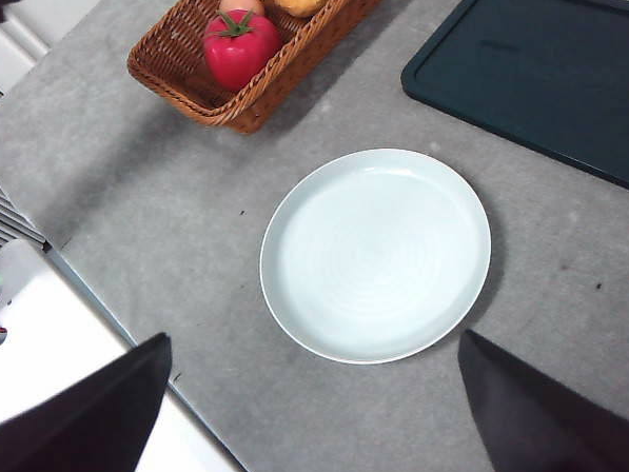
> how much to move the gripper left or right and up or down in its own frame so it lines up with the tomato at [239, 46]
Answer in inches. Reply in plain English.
The in-plane displacement from the gripper axis to the tomato at [239, 46] amounts to 3 inches to the left and 3 inches up.
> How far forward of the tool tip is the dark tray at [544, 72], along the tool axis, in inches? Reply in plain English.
Depth-wise, along the approach, the dark tray at [544, 72] lies in front of the fingers by 13 inches.
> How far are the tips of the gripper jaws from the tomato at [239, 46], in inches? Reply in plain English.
Distance from the claw tips to the tomato at [239, 46] is estimated at 16 inches.
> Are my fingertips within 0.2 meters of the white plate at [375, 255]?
No.
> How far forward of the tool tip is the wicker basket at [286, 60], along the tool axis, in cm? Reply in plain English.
Projected onto the approach axis, the distance from the fingertips to the wicker basket at [286, 60] comes to 37 centimeters.
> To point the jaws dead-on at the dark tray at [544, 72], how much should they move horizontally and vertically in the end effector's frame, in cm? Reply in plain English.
In the gripper's own frame, pointing the fingers straight at the dark tray at [544, 72] calls for a shift of 20 centimeters to the right and 5 centimeters up.
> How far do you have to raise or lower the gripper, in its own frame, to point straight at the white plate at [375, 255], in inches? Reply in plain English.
The up/down move of the end effector in its own frame that lines it up with the white plate at [375, 255] is 3 inches down.
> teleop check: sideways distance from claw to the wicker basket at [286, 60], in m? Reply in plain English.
The left/right gap between the gripper fingers and the wicker basket at [286, 60] measures 0.03 meters to the left.
